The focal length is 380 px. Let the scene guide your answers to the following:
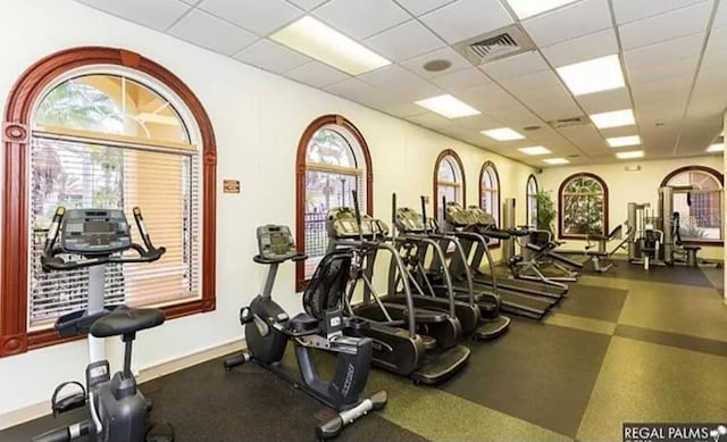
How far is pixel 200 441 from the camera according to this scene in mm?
2303

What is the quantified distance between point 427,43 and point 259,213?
236 cm

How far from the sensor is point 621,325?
454 centimetres

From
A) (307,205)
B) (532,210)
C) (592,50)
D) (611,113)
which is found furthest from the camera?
(532,210)

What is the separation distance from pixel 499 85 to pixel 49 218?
4673 millimetres

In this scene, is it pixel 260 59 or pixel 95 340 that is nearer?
pixel 95 340

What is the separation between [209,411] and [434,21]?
343 centimetres

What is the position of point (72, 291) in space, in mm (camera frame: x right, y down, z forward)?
(-2196, 531, 2832)

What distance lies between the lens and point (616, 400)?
2748mm

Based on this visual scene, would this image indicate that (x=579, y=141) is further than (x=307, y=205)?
Yes

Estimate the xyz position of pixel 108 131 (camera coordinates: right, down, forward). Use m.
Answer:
(-2.05, -0.72, 3.02)

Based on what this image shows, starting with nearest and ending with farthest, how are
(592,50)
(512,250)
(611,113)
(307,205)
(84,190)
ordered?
1. (84,190)
2. (592,50)
3. (307,205)
4. (611,113)
5. (512,250)

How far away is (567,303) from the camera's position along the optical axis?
18.4 feet

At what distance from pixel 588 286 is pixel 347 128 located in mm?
5274

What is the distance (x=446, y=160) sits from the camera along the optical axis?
24.8 ft

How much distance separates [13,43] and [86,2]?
1.96 ft

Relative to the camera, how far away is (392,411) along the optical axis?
8.63 ft

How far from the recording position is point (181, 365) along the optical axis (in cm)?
334

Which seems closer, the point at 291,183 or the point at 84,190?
the point at 84,190

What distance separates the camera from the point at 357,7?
286cm

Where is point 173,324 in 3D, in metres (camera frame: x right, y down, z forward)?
(-1.69, 0.92, 3.34)

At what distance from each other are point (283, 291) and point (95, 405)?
2.25m

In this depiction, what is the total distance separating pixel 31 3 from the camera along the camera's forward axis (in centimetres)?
260
